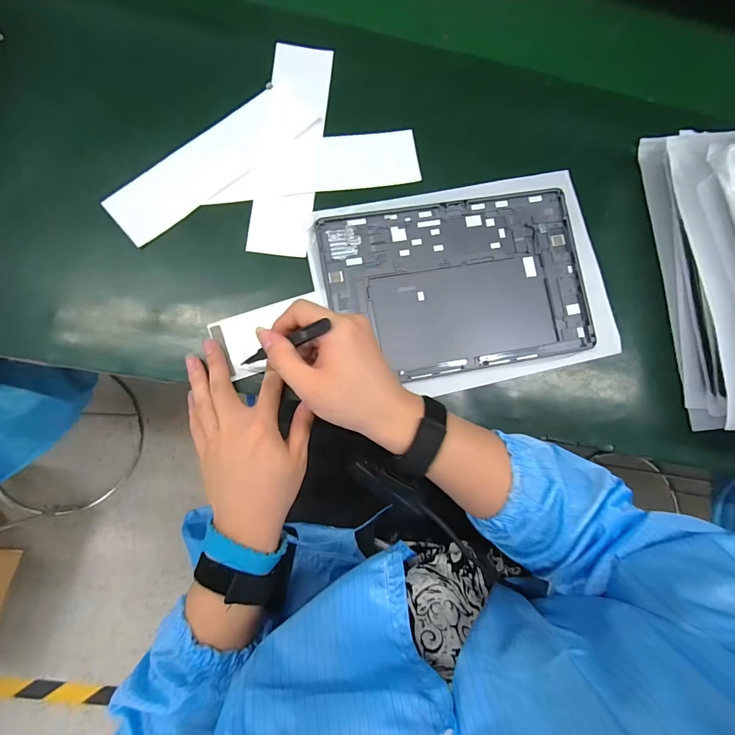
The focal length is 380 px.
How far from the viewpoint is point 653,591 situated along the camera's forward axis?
0.796 ft

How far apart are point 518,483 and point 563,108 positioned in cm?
41.6

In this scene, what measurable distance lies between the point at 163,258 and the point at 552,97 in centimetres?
44.5

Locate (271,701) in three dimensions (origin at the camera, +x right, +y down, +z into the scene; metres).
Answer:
(-0.053, 0.184, 0.209)

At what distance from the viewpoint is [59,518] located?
94.2 cm

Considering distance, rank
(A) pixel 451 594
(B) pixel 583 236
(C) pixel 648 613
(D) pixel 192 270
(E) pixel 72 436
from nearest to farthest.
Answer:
(C) pixel 648 613
(A) pixel 451 594
(D) pixel 192 270
(B) pixel 583 236
(E) pixel 72 436

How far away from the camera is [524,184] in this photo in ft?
1.271

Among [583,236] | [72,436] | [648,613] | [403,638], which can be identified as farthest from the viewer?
[72,436]

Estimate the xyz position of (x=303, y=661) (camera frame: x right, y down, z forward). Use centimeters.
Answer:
(-4.1, 18.9, 24.3)

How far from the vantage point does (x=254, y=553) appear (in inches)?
11.38

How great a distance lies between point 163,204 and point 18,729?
131.5 centimetres

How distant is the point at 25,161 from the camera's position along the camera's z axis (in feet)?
1.137

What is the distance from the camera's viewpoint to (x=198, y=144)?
1.180 ft

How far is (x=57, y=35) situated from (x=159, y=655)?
1.922 ft

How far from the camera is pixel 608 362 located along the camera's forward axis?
38.0cm

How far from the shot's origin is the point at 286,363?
0.273 meters

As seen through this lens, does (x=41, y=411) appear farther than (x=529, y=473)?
Yes

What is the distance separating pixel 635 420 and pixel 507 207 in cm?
25.7

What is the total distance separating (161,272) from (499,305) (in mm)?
324

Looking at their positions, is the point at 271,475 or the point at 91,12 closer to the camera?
the point at 271,475

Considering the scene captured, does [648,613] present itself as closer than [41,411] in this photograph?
Yes

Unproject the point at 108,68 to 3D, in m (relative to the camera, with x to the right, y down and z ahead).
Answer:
(-0.284, -0.328, 0.410)

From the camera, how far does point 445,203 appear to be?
374 mm
